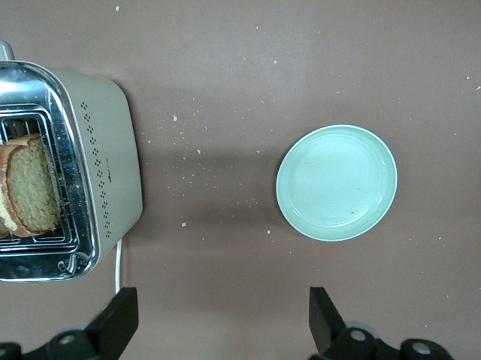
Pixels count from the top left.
Question: Tell me whether the hand should shift up or down, as the wrist camera sees it, to point at the bread at column 28, row 196.
Answer: It has to go up to point at the bread at column 28, row 196.

Question: What tool-frame translation puts the tip on the toaster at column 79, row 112 (millimeters)?
Answer: To get to the toaster: 168 mm left, 125 mm up and 161 mm forward.

Question: Tell me how the hand must move, in its own frame, to be at the blue plate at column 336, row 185. [millimeters]
Answer: 169 mm right, 29 mm up and 335 mm forward to reach the blue plate.

Question: Estimate how much forward motion is left before the fingertips draw even with the bread at column 28, row 196. [millimeters]
Answer: About 135 mm along the axis.

Question: How big is the sideways gap from the hand to the bread at column 28, row 196, and which way (millimeters)?
Answer: Something like 209 mm left.

